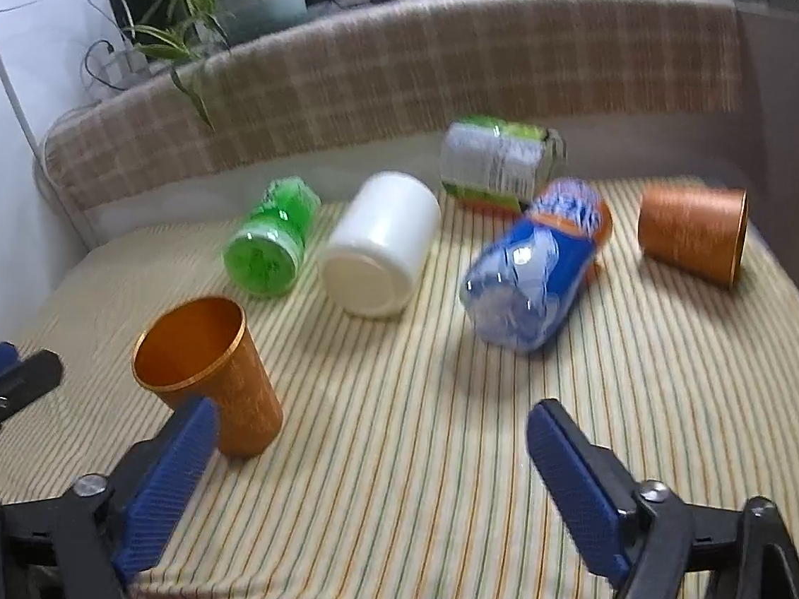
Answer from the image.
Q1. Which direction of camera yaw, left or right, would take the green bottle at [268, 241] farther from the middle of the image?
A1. Right.

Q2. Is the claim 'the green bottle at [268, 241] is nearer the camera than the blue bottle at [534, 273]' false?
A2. Yes.

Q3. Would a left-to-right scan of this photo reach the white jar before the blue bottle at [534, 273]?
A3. Yes.

